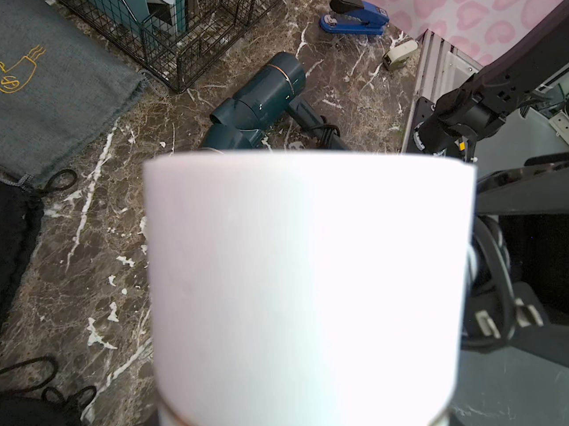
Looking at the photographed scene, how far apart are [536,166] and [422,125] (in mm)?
441

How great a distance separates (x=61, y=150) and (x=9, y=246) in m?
0.11

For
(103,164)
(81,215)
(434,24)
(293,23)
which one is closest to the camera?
(81,215)

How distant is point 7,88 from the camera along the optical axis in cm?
38.4

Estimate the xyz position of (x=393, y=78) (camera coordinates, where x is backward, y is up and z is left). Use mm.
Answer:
(-606, 259, -226)

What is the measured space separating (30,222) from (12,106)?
14.3cm

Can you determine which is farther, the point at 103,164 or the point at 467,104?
the point at 467,104

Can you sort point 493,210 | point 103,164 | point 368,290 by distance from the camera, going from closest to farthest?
point 368,290
point 493,210
point 103,164

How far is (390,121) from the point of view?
566mm

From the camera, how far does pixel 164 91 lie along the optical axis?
0.45 meters

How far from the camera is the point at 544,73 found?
0.37 m

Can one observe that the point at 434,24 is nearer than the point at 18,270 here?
No

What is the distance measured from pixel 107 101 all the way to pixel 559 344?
0.49m

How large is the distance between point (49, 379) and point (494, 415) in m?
0.59

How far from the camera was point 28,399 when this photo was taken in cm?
29.0

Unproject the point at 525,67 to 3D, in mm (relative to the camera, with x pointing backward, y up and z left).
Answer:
(-372, 176, -312)

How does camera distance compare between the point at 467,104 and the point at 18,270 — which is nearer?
the point at 18,270

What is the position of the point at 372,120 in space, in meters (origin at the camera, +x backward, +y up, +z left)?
(-0.552, 0.162, -0.166)

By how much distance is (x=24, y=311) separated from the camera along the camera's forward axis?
323 mm

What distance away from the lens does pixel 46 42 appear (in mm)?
402

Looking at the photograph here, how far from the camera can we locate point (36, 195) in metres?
0.35

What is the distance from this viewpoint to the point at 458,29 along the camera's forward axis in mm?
679

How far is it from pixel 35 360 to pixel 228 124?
1.052 feet
